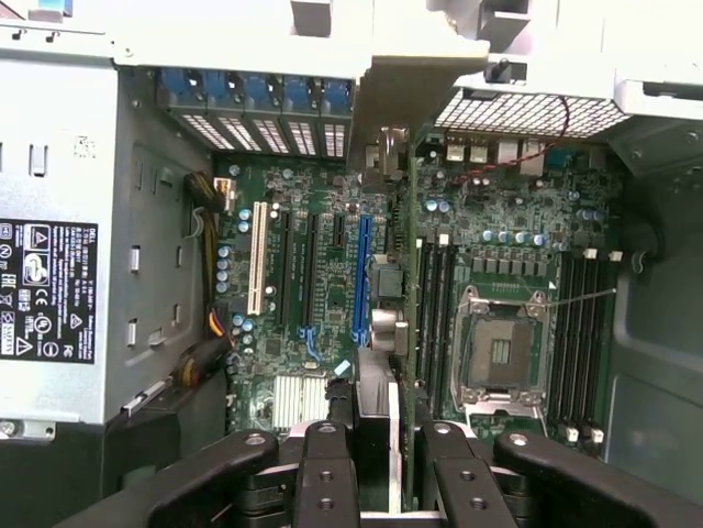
**Given the surface at <684, 156> and the board at <319, 276>, return the one farther from the camera. Reply in plain English.**
The board at <319, 276>, it's more distant.

**Looking at this photo, what's the depth of the surface at <286, 273>? Roughly is fine. Reply in plain English.**
The depth is 13 inches.

**Looking at this photo, is the surface at <230, 194> or the surface at <107, 216> farther from where the picture was taken? Reply in plain English.**
That would be the surface at <230, 194>.

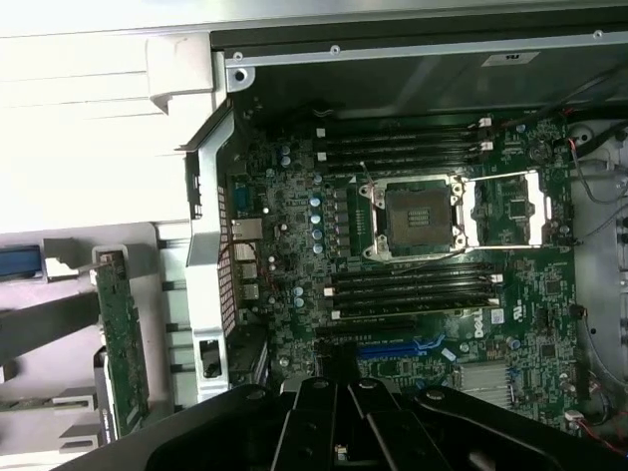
**Given the motherboard at <293, 227> and the open case at <395, 48>, return the one farther from the camera. Reply in plain English.**
The motherboard, it's more distant.

**Looking at this photo, what's the depth of the gpu at <123, 336>? Roughly is fine. Reply in plain English.**
The depth is 12 inches.

**Looking at this photo, is the surface at <32, 311> or the surface at <450, 289> farther from where the picture was taken? Reply in plain English.**
That would be the surface at <450, 289>.

